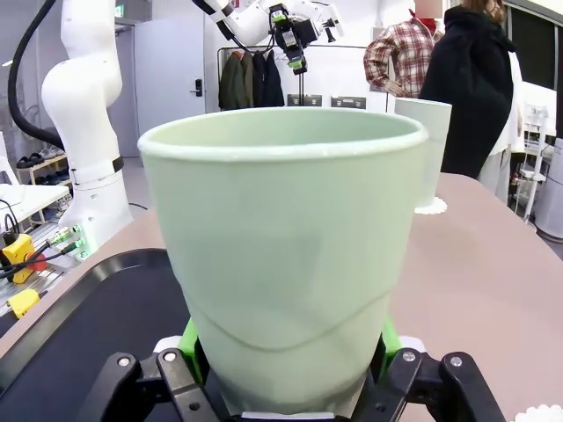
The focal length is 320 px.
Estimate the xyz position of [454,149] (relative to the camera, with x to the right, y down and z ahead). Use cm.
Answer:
(73.8, -31.8, 121.9)

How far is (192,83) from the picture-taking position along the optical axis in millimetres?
3418

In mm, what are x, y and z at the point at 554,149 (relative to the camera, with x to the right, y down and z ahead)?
(2276, -610, 1924)

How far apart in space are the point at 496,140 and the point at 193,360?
1.45m

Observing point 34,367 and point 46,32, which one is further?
point 46,32

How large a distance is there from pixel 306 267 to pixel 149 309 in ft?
0.74

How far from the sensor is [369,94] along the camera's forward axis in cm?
351.9

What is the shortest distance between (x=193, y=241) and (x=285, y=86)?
392.6 cm

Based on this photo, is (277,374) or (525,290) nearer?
(277,374)

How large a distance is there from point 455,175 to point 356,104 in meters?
3.30

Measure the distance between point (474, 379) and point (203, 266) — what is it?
0.09 m

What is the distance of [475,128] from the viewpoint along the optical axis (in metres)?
1.15

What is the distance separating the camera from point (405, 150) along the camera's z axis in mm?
62

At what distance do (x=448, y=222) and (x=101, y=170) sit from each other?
1.926 ft

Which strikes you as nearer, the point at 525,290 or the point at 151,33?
the point at 525,290

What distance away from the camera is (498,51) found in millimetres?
1050

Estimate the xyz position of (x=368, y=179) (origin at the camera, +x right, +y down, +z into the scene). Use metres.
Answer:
(0.016, -0.008, 0.060)

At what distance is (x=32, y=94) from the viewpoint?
224.6cm

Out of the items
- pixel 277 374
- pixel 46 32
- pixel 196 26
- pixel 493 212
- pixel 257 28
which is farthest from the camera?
pixel 196 26

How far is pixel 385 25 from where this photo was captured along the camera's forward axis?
10.288ft

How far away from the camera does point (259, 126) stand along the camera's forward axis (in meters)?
0.12

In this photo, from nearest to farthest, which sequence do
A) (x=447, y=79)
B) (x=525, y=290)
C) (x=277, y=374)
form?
(x=277, y=374) < (x=525, y=290) < (x=447, y=79)

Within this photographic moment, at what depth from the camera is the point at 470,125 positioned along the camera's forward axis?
3.768 feet
